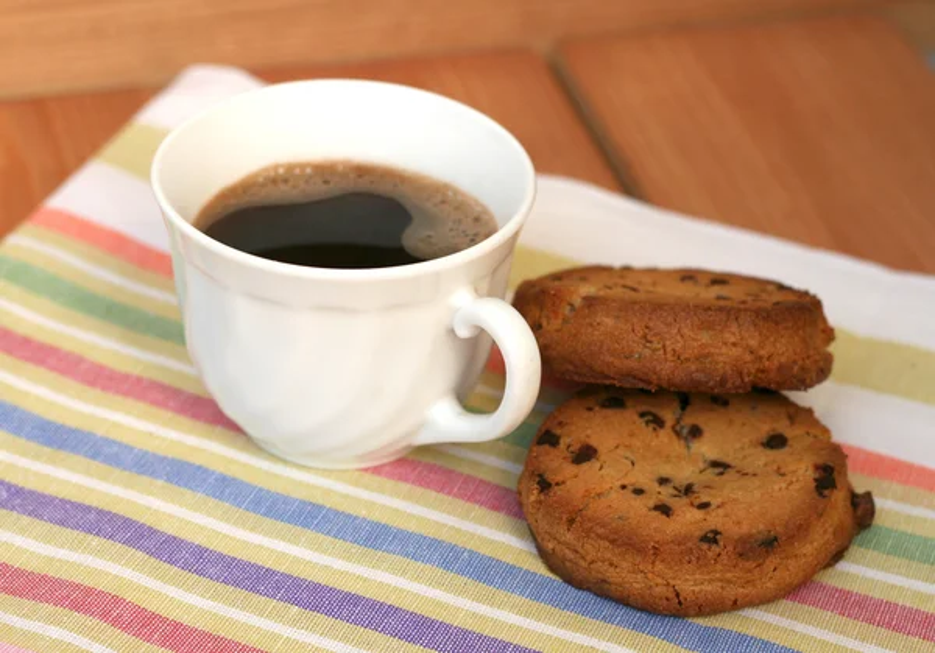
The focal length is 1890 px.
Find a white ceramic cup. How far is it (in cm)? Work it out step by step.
Location: (349, 320)
Opposite edges: (268, 86), (421, 441)
Apparent size = √((421 - 268)² + (441 - 86)²) = 387 px
Actual size ≈ 8.7 cm
Depth = focal length × actual size / apparent size = 1890 × 8.7 / 387 = 42.5 cm
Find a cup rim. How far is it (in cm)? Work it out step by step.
Location: (343, 271)
Opposite edges: (153, 190), (533, 200)
Apparent size = √((533 - 153)² + (200 - 190)²) = 380 px
Actual size ≈ 8.1 cm
Depth = focal length × actual size / apparent size = 1890 × 8.1 / 380 = 40.3 cm
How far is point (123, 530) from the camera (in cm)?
42.1
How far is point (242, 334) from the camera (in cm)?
41.5
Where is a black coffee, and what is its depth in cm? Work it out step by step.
Location: (345, 215)
Opposite edges: (201, 212), (494, 222)
Apparent size = √((494 - 201)² + (222 - 212)²) = 293 px
Actual size ≈ 7.0 cm
Depth = focal length × actual size / apparent size = 1890 × 7.0 / 293 = 45.2 cm
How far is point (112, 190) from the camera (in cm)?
52.4
